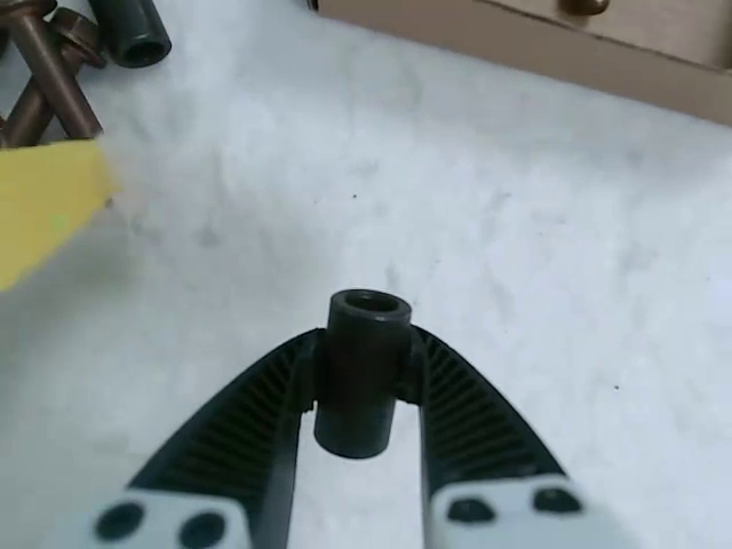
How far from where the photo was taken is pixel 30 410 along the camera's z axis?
169 millimetres

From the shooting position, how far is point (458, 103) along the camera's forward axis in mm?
174

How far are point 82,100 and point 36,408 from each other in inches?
3.93

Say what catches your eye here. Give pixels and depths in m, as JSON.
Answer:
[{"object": "short black cylindrical sleeve", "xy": [360, 390], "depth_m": 0.118}]

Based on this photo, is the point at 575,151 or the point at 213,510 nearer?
the point at 213,510

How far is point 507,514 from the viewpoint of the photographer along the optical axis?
0.07m

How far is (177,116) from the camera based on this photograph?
171 millimetres

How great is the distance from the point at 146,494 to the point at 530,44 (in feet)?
0.50

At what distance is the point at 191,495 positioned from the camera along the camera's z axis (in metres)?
0.08

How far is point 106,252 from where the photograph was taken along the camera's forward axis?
0.17 metres

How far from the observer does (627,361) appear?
0.18m

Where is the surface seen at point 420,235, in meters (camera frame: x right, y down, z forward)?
(0.015, -0.014, 0.174)

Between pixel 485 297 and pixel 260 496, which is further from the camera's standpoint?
pixel 485 297

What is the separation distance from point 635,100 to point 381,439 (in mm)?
140

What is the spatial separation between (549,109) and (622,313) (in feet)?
0.24

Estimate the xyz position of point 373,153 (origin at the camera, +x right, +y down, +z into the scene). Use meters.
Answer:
(-0.001, -0.041, 0.173)

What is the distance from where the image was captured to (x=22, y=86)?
0.553ft

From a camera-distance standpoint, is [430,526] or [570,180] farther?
[570,180]
